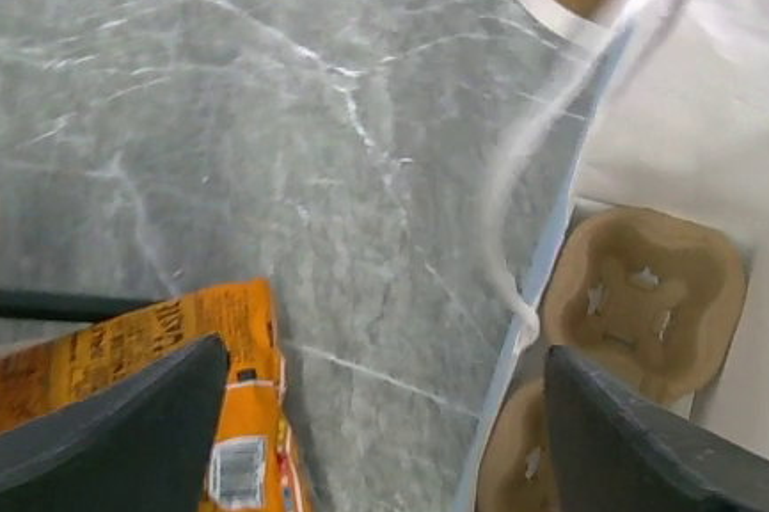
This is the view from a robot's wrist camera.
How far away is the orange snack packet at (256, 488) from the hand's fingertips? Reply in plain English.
27.7 cm, roughly.

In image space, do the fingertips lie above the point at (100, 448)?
Yes.

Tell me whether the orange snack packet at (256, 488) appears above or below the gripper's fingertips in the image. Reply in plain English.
The orange snack packet at (256, 488) appears below the gripper's fingertips in the image.

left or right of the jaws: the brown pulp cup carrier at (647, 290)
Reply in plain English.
Should be right.

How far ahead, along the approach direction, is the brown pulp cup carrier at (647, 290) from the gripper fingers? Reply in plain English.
The brown pulp cup carrier at (647, 290): 19.6 cm.

